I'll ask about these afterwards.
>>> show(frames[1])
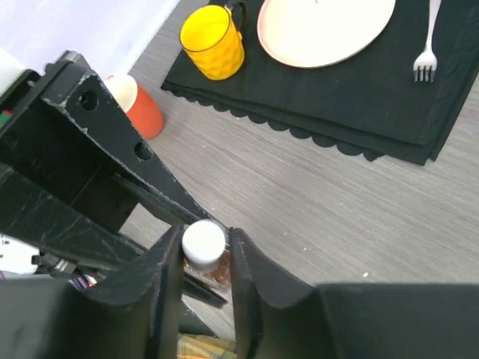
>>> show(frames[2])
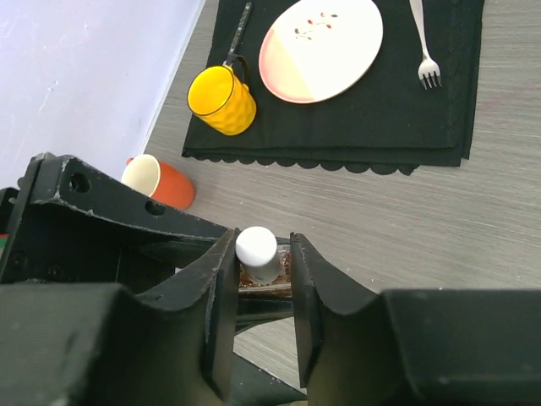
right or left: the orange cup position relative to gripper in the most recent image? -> left
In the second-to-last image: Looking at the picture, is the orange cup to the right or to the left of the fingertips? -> left
